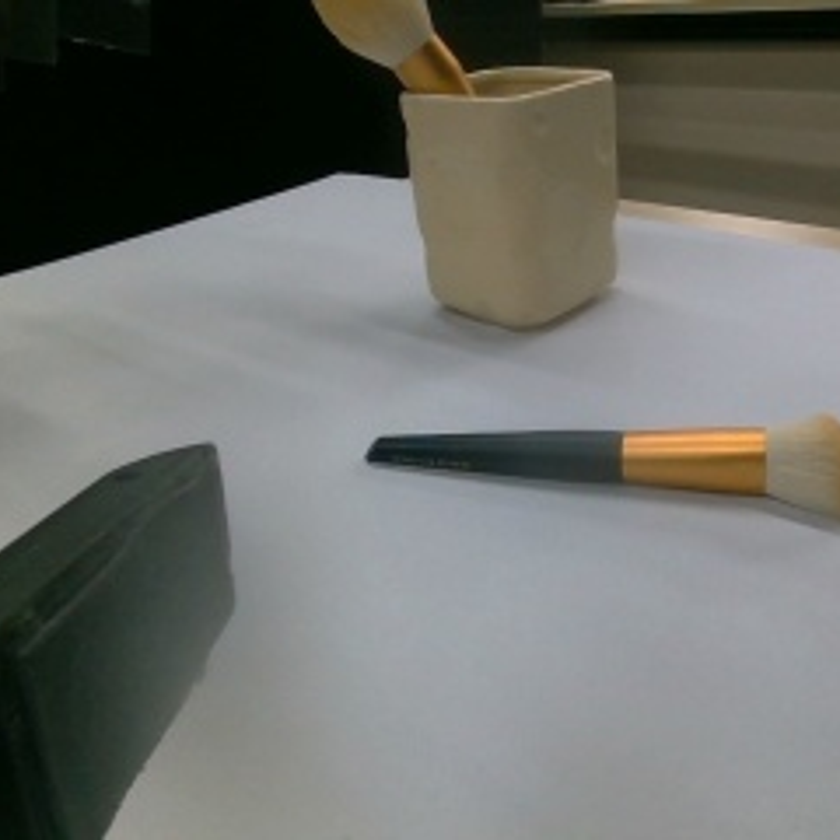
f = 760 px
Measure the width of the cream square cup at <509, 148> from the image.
10 cm, roughly.
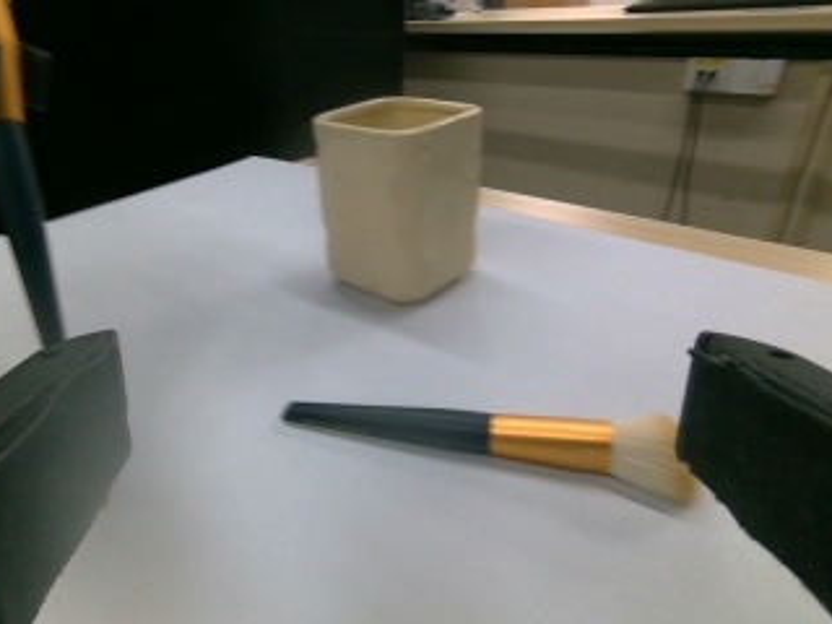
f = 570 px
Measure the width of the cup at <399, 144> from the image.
10 cm, roughly.
